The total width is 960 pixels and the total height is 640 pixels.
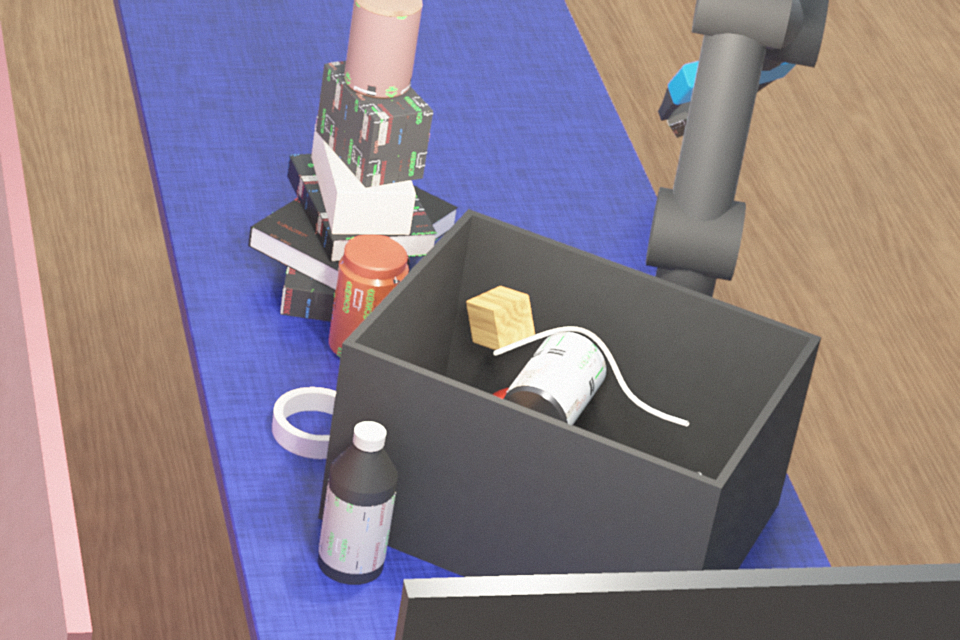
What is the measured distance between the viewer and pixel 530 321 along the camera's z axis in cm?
295.6

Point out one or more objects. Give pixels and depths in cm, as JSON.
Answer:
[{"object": "bottle", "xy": [358, 509], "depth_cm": 277.0}]

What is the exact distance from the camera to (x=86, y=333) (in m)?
4.590

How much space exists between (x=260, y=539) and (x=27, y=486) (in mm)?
303

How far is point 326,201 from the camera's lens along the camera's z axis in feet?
10.502

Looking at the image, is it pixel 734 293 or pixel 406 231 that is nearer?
pixel 406 231

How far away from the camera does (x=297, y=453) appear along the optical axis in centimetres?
298.4

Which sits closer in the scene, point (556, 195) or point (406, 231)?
point (406, 231)

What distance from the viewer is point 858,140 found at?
5.462 m

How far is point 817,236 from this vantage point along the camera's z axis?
5.152m

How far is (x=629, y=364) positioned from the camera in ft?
9.885

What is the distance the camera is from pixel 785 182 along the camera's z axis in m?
5.293

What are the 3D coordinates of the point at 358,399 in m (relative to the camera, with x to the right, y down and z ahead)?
(-0.120, 0.078, 2.805)

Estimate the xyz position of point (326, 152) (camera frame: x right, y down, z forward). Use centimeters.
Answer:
(-17.3, -18.8, 320.2)

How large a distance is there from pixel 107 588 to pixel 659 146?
1.682 m

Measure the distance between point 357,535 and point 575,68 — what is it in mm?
1133

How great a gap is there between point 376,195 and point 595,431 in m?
0.359

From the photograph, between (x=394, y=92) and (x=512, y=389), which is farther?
(x=394, y=92)
